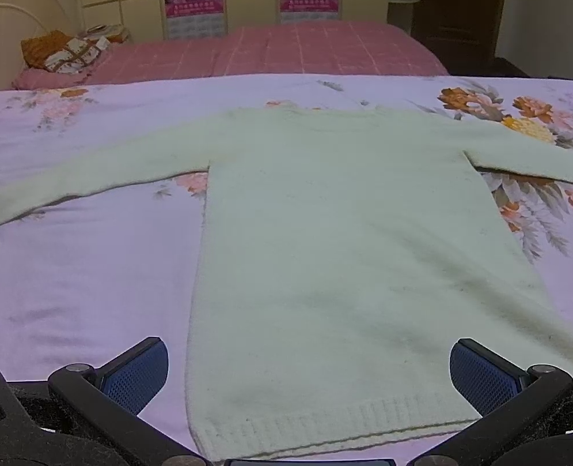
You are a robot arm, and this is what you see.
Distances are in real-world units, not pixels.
Query: Between pixel (490, 226) and pixel (382, 54), what's the distance? Reply in plain English.
Result: I'd say 154.0 centimetres.
Query: How far away does pixel (382, 54) sit from the point where this was shot? Reply in plain English.
Result: It's roughly 175.8 centimetres from the lens.
Query: distance camera pixel (498, 63)
Reply in plain English.
Result: Somewhere near 331.8 centimetres.
Query: Quick one: depth of pixel (490, 226)? Reply in plain English.
Result: About 44.2 centimetres.
Query: Which one is closer to the lens, pixel (272, 364) or pixel (504, 20), in this image? Reply in plain English.
Result: Should be pixel (272, 364).
Query: If you stretched a string from pixel (498, 63) straight to pixel (504, 20), how long would it be? Reply in plain English.
Result: About 40.5 centimetres apart.
Query: Next, the distance between pixel (209, 399) and pixel (84, 180). Reply in plain English.
Result: approx 38.3 centimetres
